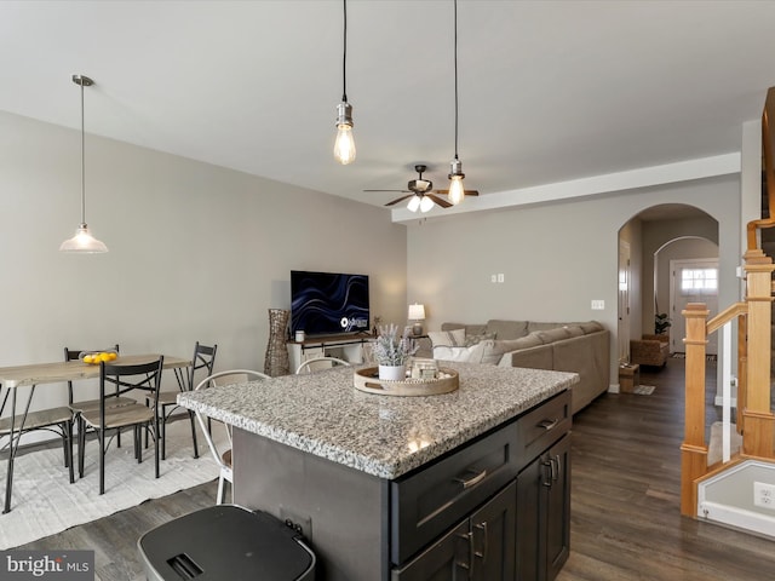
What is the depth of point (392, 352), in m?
1.656
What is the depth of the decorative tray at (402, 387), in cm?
157.5
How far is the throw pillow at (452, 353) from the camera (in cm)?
341.8
